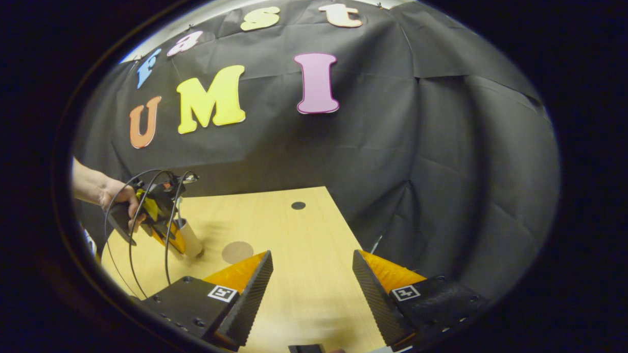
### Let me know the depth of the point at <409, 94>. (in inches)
21.3 in

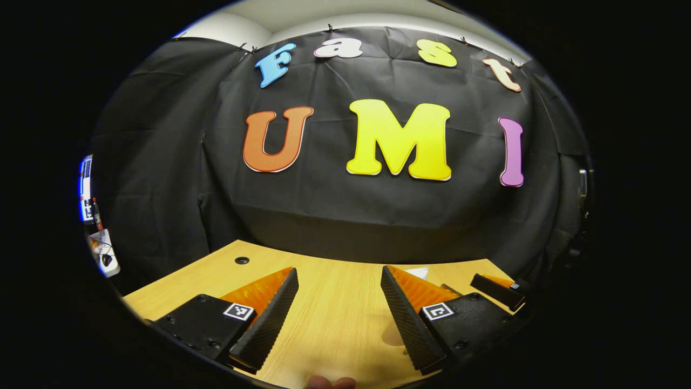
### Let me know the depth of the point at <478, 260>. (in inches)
19.4 in

